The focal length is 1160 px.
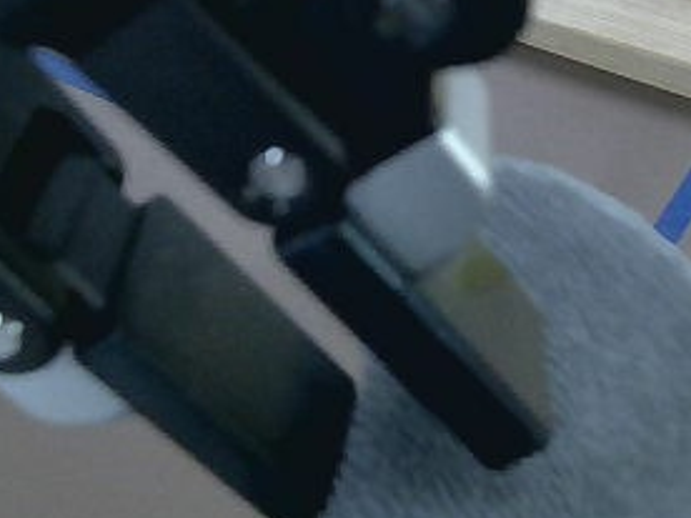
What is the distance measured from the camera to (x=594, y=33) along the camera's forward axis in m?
0.41

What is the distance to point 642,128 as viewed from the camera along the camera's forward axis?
39.0cm

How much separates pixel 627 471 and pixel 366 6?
0.08m

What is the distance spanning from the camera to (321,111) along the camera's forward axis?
103mm

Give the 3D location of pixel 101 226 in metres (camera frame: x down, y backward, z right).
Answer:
(-0.003, -0.119, -0.025)

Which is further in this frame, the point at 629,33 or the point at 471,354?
the point at 629,33

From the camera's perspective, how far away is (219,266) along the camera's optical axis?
0.13 meters

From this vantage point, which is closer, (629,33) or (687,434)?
(687,434)

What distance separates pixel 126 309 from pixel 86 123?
21 mm

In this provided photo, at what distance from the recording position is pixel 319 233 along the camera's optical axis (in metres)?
0.11

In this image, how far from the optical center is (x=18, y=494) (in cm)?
39.1

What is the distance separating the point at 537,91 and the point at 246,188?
32.4 centimetres

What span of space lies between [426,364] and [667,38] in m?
0.30

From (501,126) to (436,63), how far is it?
1.043ft

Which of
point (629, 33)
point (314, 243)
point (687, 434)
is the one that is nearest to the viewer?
point (314, 243)

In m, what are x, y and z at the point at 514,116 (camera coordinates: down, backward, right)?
(-0.051, -0.413, 0.061)

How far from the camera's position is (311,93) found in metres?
0.10

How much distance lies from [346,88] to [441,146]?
0.034 feet

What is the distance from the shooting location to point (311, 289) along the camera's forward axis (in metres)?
0.11

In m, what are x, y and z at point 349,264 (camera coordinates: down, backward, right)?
(0.000, -0.111, 0.000)

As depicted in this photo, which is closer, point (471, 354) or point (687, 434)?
point (471, 354)

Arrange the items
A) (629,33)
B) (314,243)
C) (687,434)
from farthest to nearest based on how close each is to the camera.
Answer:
(629,33) → (687,434) → (314,243)

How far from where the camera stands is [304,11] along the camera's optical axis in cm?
9.7
